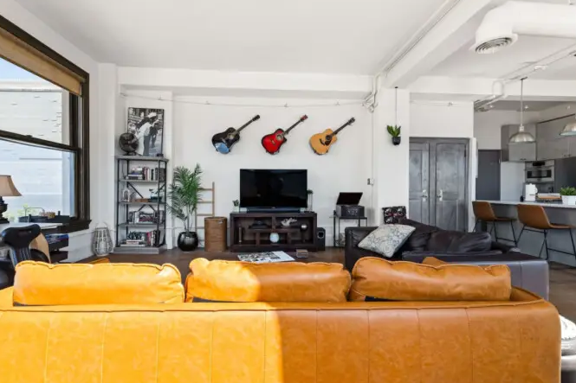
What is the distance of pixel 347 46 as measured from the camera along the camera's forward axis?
419 centimetres

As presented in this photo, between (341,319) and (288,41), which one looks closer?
(341,319)

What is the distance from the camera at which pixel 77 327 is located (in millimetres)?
1022

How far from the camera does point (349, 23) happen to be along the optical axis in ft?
11.9

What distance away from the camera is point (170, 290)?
1.16 meters

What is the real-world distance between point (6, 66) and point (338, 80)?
429cm

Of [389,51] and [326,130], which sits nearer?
[389,51]

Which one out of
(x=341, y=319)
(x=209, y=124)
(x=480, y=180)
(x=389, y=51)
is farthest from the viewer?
(x=480, y=180)

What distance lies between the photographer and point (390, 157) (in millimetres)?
5275

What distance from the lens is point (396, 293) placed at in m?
1.22

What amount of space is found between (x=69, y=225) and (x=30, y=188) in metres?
0.65

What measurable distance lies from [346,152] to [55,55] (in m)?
4.50

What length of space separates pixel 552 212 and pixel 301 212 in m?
3.60

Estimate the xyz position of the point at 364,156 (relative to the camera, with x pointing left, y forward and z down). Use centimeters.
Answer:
(-136, 583, -64)

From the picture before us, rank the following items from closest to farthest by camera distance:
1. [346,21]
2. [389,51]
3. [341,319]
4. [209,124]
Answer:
[341,319], [346,21], [389,51], [209,124]

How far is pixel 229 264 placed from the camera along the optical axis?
1.23m

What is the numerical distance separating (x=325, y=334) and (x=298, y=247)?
13.6ft

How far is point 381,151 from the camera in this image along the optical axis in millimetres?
5269

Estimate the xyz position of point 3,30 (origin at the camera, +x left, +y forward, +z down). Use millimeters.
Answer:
(2842, 3095, -1611)

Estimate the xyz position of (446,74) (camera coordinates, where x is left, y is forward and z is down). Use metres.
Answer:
(-2.55, 5.28, -1.89)

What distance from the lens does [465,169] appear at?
19.6 ft

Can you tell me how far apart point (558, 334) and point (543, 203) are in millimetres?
4520

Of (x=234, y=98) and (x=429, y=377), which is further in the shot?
(x=234, y=98)
